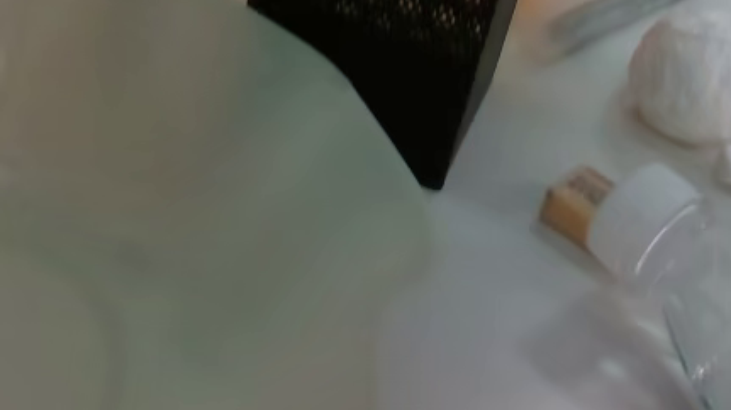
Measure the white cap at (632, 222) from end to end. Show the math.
Physical size ~ 3.1 cm
Edges: (600, 260), (675, 173)
Size in pixels = sqrt((675 - 600)**2 + (260 - 173)**2) = 115 px
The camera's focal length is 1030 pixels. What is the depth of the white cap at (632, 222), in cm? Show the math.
Distance from the camera = focal length * physical size / size in pixels = 1030 * 3.1 / 115 = 27.8 cm
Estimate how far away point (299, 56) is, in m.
0.275
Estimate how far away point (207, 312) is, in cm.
25.9
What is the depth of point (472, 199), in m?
0.322
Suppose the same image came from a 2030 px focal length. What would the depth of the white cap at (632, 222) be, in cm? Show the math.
Distance from the camera = focal length * physical size / size in pixels = 2030 * 3.1 / 115 = 54.7 cm
